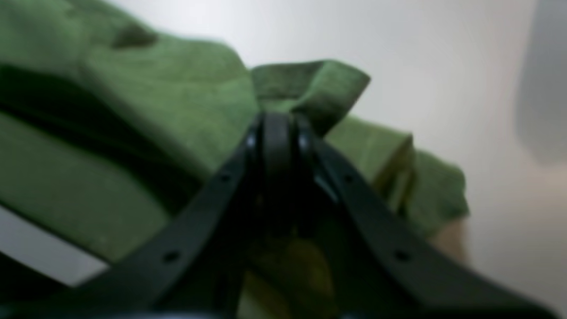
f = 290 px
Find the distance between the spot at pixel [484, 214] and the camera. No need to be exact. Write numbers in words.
Twenty-one centimetres.
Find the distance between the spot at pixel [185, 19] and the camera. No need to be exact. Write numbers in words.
Twenty-three centimetres.
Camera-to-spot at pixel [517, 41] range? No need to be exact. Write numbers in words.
Twenty-four centimetres.
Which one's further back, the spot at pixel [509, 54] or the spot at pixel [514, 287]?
The spot at pixel [509, 54].
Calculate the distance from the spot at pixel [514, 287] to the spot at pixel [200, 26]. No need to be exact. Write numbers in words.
Thirty centimetres.
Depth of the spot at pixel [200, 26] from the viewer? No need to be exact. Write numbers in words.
Twenty-three centimetres.
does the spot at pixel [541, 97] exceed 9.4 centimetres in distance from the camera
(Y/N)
Y.
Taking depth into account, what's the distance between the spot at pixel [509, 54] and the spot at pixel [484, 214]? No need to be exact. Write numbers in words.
Fourteen centimetres.
